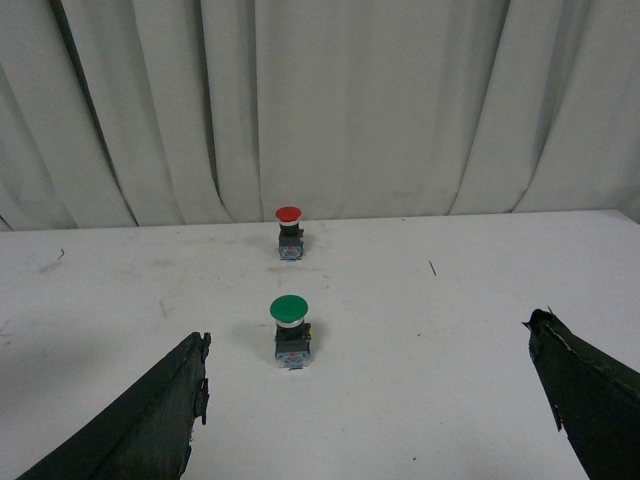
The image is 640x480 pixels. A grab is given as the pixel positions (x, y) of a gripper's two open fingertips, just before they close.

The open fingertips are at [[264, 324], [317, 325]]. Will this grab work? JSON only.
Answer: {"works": true}

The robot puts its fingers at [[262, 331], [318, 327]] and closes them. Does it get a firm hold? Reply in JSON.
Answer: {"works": true}

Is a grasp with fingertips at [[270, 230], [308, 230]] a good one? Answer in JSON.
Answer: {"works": true}

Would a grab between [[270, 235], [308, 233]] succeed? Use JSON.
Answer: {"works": true}

